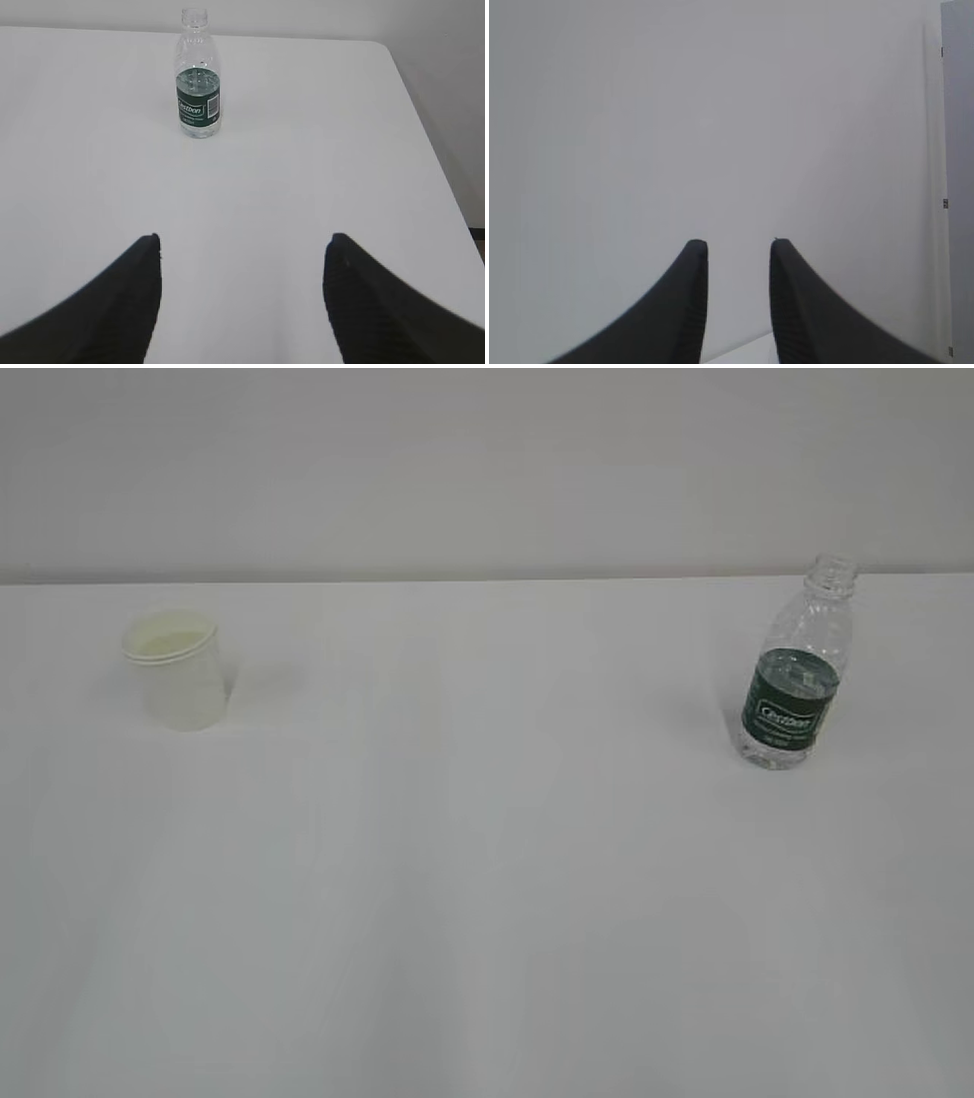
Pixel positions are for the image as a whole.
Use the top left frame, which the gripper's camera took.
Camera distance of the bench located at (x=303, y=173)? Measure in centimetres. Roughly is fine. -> 49 cm
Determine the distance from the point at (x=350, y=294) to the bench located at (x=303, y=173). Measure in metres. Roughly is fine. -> 0.40 m
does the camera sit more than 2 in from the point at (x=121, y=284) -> Yes
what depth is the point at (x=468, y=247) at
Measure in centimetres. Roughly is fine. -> 43 cm
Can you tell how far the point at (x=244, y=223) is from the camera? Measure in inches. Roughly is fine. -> 17 in
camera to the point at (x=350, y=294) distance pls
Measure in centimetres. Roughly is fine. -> 10 cm
